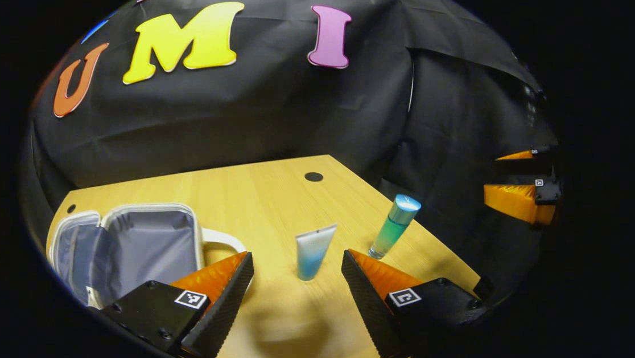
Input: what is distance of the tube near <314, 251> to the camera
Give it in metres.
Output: 0.180 m
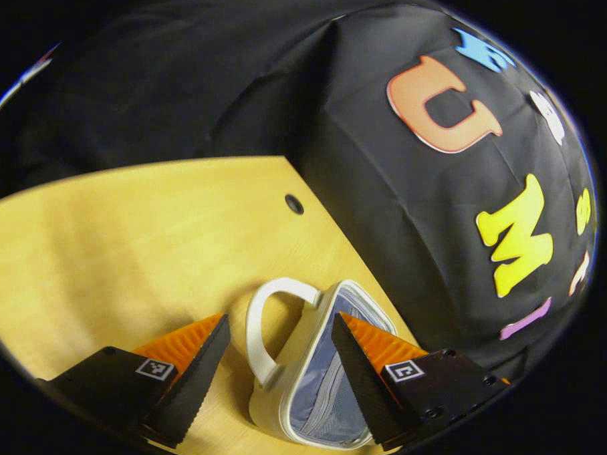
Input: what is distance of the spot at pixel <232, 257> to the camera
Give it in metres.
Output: 0.219 m
